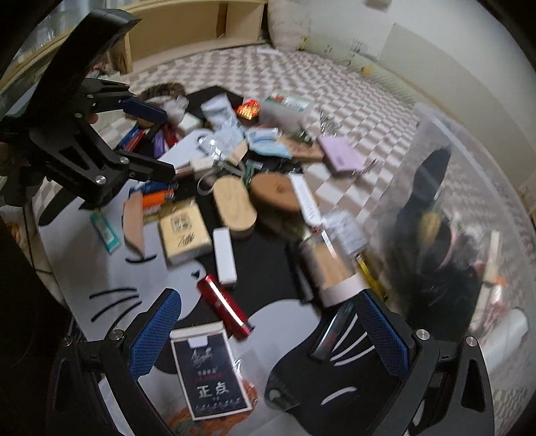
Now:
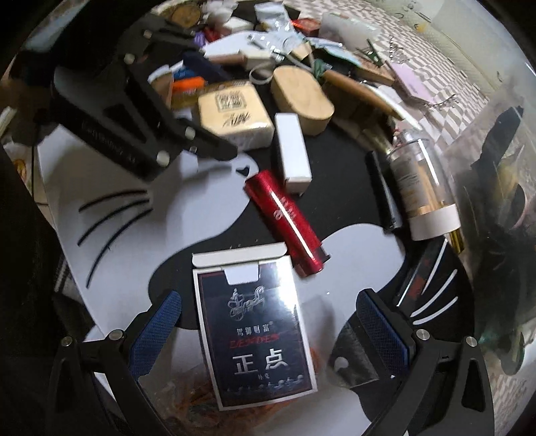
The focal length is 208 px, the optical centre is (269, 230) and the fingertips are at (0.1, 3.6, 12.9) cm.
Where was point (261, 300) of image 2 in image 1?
[210, 355]
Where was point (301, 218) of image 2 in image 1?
[233, 304]
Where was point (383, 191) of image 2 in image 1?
[297, 274]
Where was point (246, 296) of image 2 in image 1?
[201, 353]
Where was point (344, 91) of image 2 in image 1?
[262, 202]
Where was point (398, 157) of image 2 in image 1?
[306, 247]
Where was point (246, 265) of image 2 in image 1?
[200, 336]
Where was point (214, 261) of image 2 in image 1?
[182, 334]
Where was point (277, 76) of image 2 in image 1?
[215, 191]
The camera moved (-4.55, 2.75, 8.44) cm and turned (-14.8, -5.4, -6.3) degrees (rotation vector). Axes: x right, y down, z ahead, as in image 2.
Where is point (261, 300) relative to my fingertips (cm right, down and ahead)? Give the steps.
Match in image 1: (210, 355)
Lens distortion: too large to triangulate
Depth: about 11.1 cm
Right of the camera: about -0.4 cm
Down from the camera: about 3.9 cm
Offset = (right, down, depth) - fingertips = (-0.4, 3.9, 11.1) - (0.1, 3.6, 12.9) = (-0.5, 0.3, -1.8) cm
Between the fingers? yes
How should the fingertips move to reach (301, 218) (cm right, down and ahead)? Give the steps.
Match in image 1: (233, 304)
Lens distortion: too large to triangulate
Depth: about 13.9 cm
Right of the camera = (x - centre x) * depth / focal length = (301 - 269) * 13.9 / 208 = 2.1 cm
Down from the camera = (y - centre y) * depth / focal length = (218 - 230) * 13.9 / 208 = -0.8 cm
Offset = (right, down, depth) - fingertips = (2.1, -0.8, 13.9) - (0.1, 3.6, 12.9) = (2.0, -4.4, 1.0) cm
Between the fingers? no
